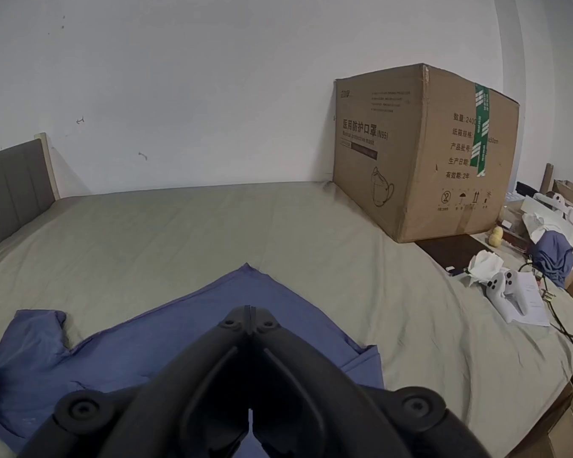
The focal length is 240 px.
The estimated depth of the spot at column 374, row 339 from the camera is 0.379 m.
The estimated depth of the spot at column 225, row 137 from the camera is 1.005 m.
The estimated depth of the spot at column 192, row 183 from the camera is 1.075 m.
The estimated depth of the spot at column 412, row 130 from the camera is 0.551 m.
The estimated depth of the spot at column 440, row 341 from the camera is 0.361 m.
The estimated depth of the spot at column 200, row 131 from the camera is 0.971 m.
